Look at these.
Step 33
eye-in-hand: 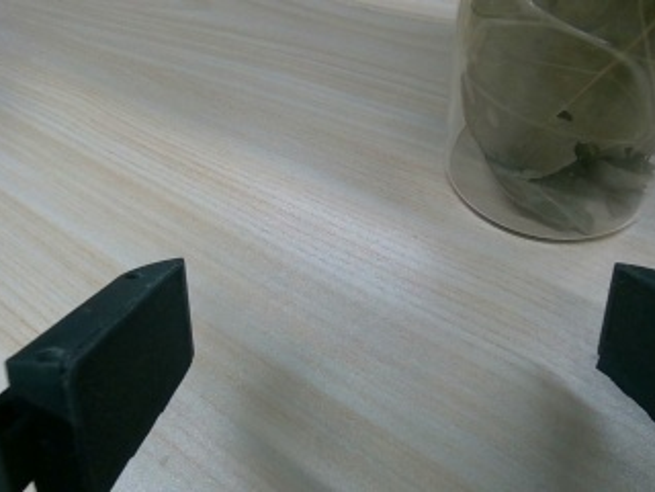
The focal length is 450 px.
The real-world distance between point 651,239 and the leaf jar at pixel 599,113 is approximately 5.2 centimetres.
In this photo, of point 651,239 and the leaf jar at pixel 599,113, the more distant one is point 651,239.
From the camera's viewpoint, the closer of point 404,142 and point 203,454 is point 203,454.
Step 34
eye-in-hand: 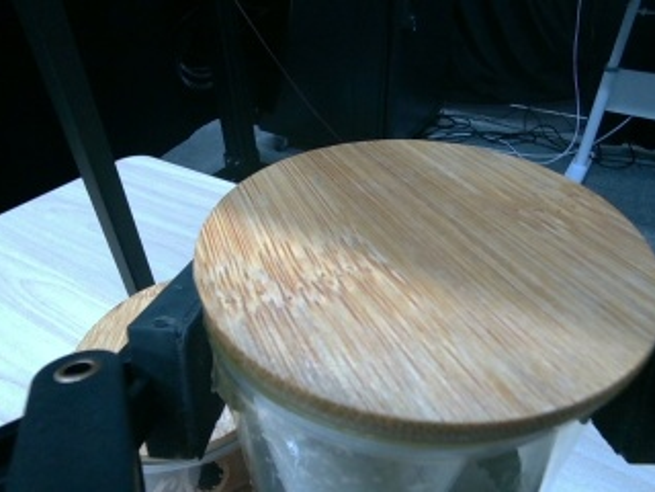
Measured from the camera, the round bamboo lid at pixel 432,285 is 6.5 centimetres away.
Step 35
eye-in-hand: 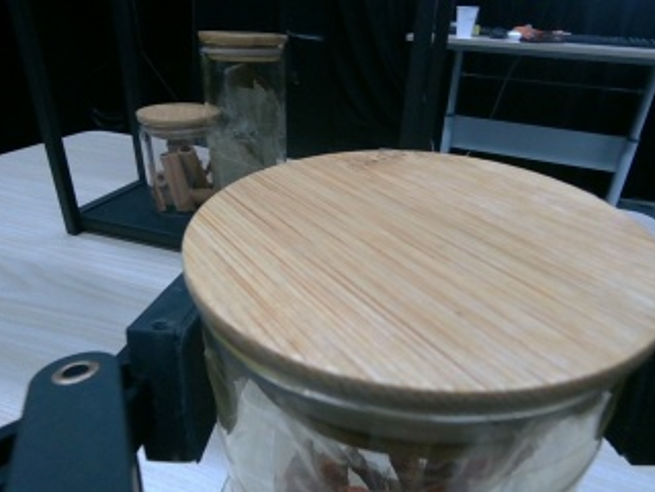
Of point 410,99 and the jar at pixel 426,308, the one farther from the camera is point 410,99.
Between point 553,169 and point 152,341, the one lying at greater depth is point 553,169.
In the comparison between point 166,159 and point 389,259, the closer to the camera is point 389,259.
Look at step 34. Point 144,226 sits 37.8 centimetres from the camera.
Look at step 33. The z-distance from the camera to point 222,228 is 14.5 centimetres.
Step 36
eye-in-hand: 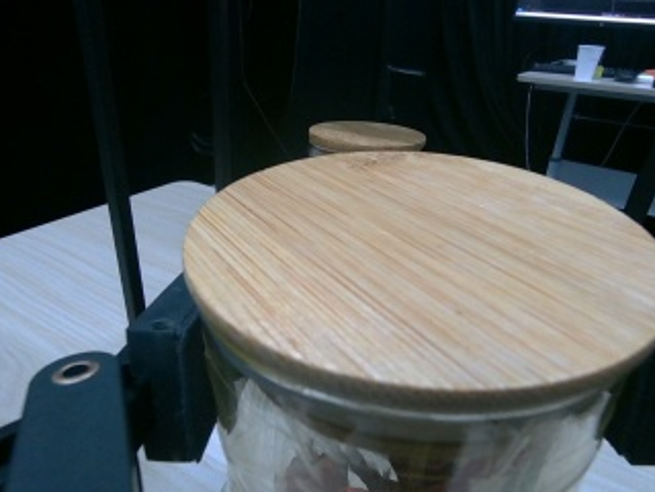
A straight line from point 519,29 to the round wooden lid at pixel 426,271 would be 202.5 centimetres long.
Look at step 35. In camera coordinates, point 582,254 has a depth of 6.9 centimetres.
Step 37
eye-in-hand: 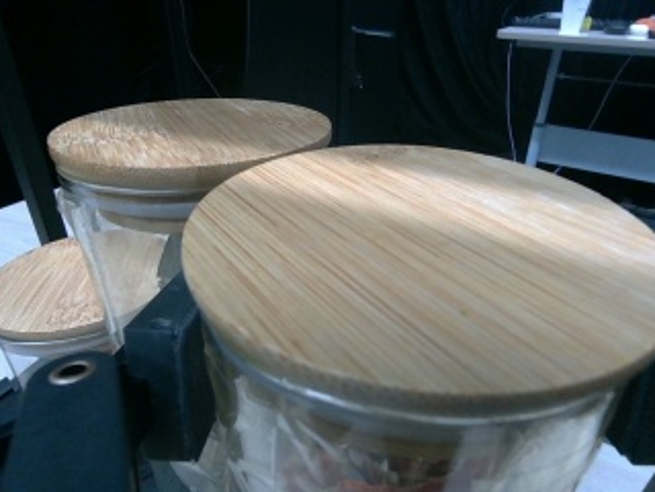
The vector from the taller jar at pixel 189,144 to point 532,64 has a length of 187.7 centimetres.
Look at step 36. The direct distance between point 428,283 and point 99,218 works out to 55.9 centimetres.
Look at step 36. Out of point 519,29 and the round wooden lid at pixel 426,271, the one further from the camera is point 519,29.
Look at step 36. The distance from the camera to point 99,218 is 54.2 centimetres.
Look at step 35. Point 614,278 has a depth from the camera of 6.4 centimetres.
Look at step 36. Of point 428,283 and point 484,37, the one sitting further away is point 484,37.
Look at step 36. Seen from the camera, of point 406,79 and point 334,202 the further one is point 406,79.
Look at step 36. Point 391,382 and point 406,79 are 172.9 centimetres apart.
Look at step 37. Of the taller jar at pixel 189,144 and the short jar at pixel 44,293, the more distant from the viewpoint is the short jar.
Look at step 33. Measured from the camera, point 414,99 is 16.9 centimetres away.
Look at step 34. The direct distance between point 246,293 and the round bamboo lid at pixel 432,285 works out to 2.7 centimetres.
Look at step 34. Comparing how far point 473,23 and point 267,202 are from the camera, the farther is point 473,23.
